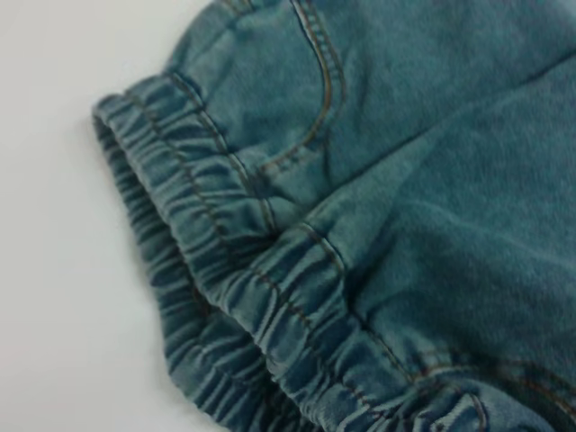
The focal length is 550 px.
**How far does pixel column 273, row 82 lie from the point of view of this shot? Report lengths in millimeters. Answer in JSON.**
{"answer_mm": 270}

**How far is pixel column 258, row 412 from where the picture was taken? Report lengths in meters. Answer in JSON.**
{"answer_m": 0.222}

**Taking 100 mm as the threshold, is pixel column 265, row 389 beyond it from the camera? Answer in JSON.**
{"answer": true}

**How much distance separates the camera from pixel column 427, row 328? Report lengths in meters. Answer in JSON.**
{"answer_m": 0.229}

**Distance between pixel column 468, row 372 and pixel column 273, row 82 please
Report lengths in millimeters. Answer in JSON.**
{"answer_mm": 159}

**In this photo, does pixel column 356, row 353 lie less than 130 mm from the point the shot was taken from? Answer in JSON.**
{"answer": false}

